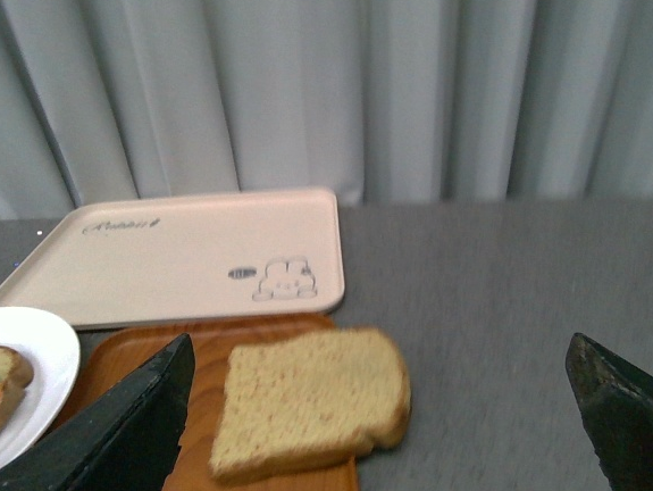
(1) Compute the depth of the surface at (608, 102) in camera coordinates.
Solution: The camera is 59.5 centimetres from the surface at (608, 102).
(2) does the surface at (536, 456) sit closer to the lens than the surface at (208, 107) does
Solution: Yep
(3) Looking at this photo, is the surface at (474, 294) farther from the camera than the surface at (155, 465)?
Solution: Yep
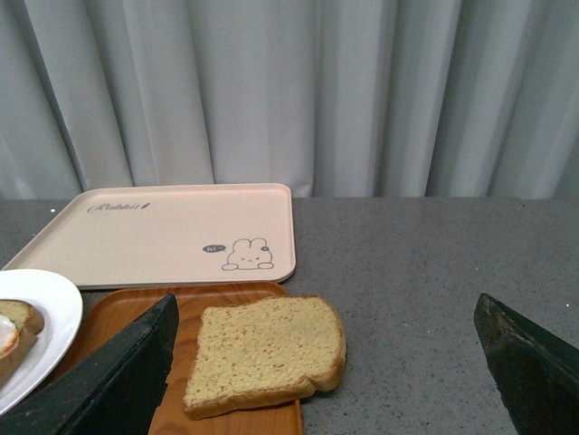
(4) Compute the depth of the surface at (321, 288) in camera coordinates.
Solution: The camera is 44.4 centimetres from the surface at (321, 288).
(5) does the surface at (243, 227) sit closer to the lens than the surface at (426, 419) does
Solution: Nope
(6) Looking at this photo, is the surface at (398, 381) farther from the camera than the surface at (387, 329)?
Solution: Nope
